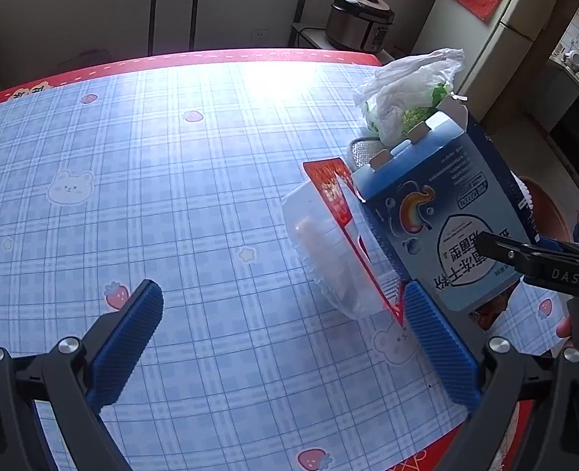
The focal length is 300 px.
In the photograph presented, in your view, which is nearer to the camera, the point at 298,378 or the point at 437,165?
the point at 437,165

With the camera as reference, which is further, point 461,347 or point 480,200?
point 480,200

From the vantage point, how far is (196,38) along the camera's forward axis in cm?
109.0

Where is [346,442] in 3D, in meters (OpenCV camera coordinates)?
(0.052, 0.192, 0.227)

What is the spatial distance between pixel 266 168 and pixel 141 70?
29.1cm

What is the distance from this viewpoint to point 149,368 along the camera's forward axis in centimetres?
22.7

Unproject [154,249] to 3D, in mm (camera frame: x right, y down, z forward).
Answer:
(-133, 16, 279)

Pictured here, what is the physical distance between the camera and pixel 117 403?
0.668ft

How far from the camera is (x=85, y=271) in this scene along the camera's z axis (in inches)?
9.85

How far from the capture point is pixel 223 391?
232mm

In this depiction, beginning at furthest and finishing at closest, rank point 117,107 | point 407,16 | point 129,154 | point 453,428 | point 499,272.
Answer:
point 407,16 → point 117,107 → point 129,154 → point 453,428 → point 499,272

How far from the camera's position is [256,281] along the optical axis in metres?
0.29

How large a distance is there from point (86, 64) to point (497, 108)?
7.718 ft

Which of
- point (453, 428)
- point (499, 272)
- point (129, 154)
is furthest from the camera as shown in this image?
point (129, 154)

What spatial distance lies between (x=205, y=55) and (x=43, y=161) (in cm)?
32.6

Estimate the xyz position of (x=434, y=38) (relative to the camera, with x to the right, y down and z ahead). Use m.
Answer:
(0.846, -1.091, 1.307)

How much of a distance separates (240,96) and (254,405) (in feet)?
1.29

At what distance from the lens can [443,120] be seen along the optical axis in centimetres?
23.0

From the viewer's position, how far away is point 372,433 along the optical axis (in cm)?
23.4

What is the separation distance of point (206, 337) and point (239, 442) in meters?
0.10

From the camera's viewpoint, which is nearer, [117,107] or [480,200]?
[480,200]

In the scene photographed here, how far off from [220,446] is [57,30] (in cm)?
136.1

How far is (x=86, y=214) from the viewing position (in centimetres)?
27.5
